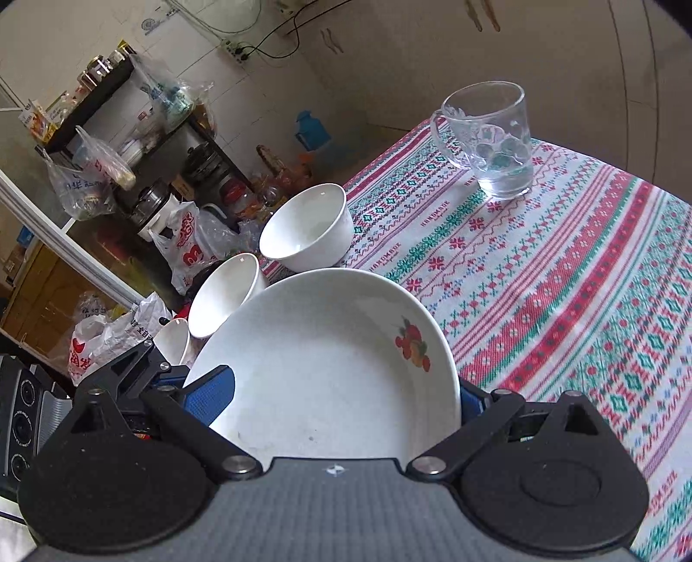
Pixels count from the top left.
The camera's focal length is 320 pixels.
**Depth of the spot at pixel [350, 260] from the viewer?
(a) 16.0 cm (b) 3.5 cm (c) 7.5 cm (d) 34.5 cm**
(d) 34.5 cm

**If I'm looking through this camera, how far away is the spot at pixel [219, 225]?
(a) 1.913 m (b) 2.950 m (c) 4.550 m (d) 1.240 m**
(d) 1.240 m

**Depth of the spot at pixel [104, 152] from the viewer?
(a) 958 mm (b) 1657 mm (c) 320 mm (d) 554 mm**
(a) 958 mm

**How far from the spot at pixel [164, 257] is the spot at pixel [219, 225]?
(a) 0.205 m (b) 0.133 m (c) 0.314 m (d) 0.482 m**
(c) 0.314 m

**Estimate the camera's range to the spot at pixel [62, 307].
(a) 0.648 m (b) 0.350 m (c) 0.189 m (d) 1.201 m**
(d) 1.201 m

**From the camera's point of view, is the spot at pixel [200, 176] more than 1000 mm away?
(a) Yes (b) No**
(a) Yes

